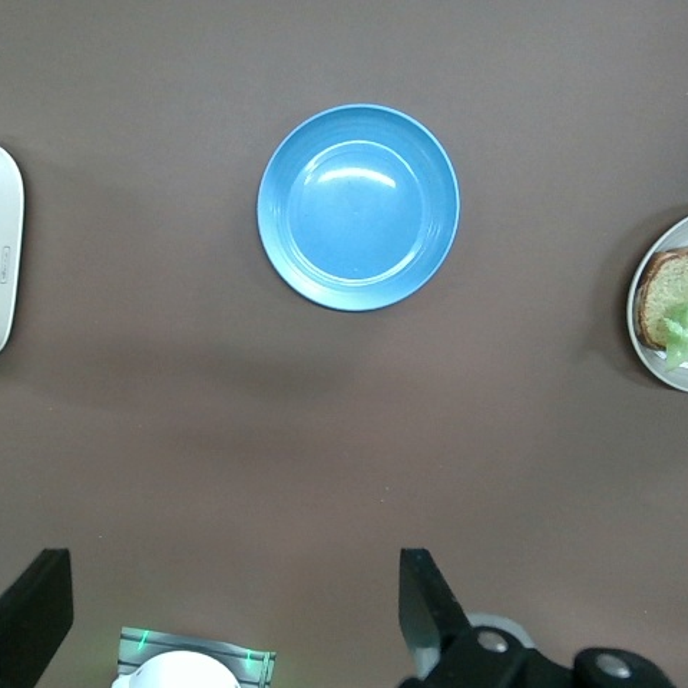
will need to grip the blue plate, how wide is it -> about 7.8 inches
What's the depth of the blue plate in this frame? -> about 22.2 inches
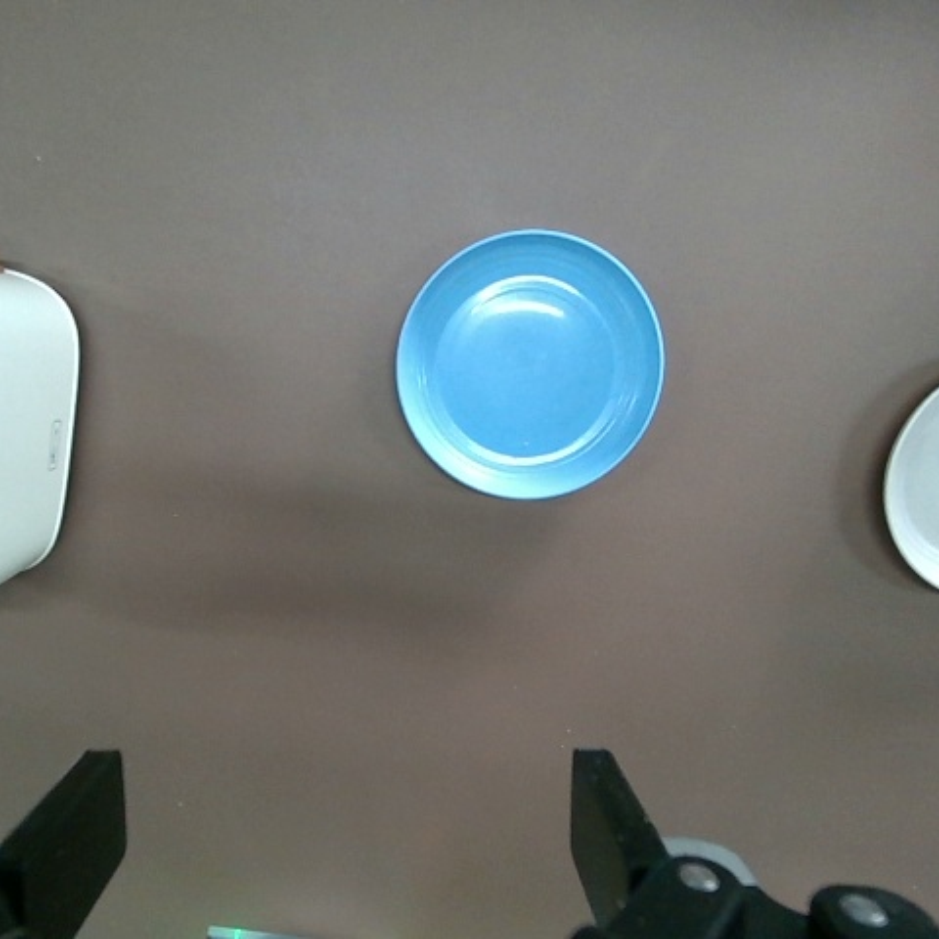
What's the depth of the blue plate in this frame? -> about 22.9 inches
